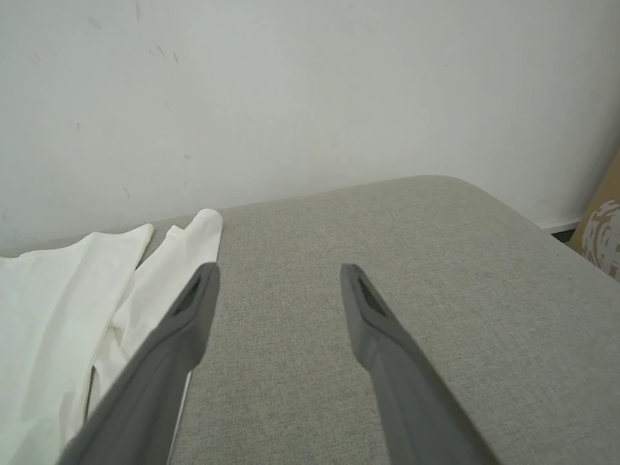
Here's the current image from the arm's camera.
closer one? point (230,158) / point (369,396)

point (369,396)

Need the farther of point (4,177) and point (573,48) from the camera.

point (573,48)

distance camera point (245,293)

29.8 centimeters

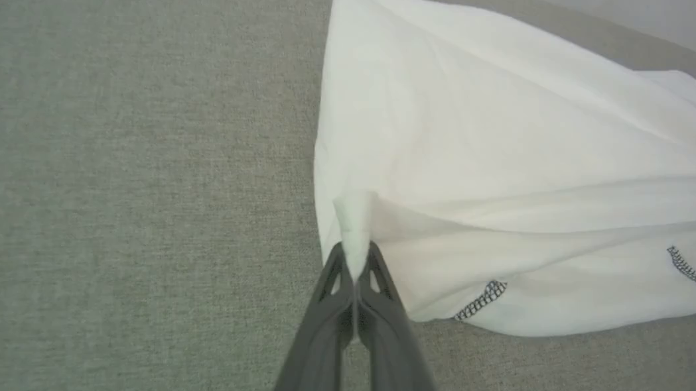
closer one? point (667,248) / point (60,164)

point (60,164)

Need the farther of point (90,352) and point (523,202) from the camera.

point (523,202)

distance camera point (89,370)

11.3 centimeters

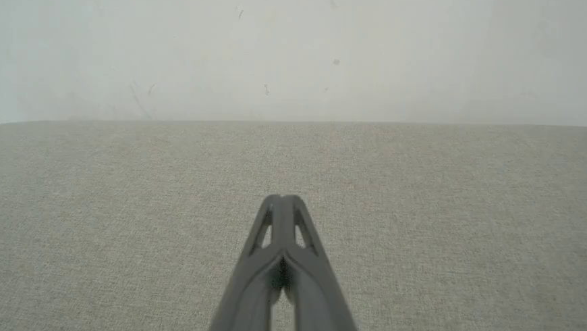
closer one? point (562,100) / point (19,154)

point (19,154)

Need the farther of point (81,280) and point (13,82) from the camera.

point (13,82)

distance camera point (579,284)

21.9 centimeters

